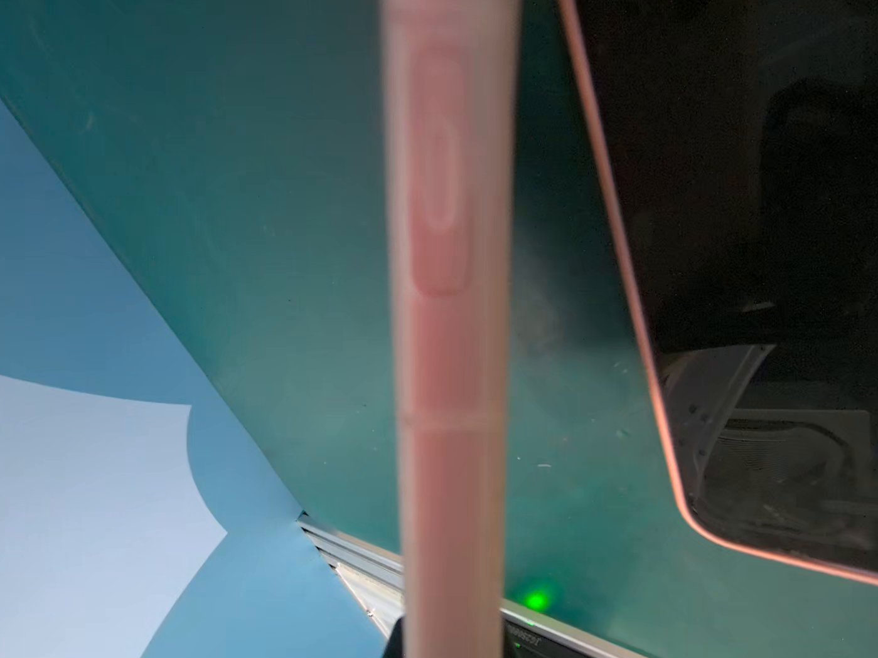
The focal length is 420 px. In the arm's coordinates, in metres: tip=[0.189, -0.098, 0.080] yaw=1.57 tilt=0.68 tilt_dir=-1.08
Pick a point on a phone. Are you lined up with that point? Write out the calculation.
Phone: pixel (828, 125)
Going straight down, the gripper lands at: (585, 411)
Error right in the picture ≈ 0.024 m
Error up in the picture ≈ 0.084 m
Picture right, in the arm's axes = (cos(yaw), sin(yaw)) = (cos(1.57), sin(1.57)) = (0.001, 1.000)
Picture up, in the arm's axes = (-sin(yaw), cos(yaw)) = (-1.000, 0.001)
Move = error right · picture right + error up · picture up = 0.024 · (0.001, 1.000) + 0.084 · (-1.000, 0.001) = (-0.084, 0.024) m
Goal = tip + move = (0.189, -0.098) + (-0.084, 0.024) = (0.105, -0.074) m
Distance to move = √((-0.084)² + 0.024²) = 0.087 m
Lined up (within 0.02 m)? 0.087 ≥ 0.02, so no
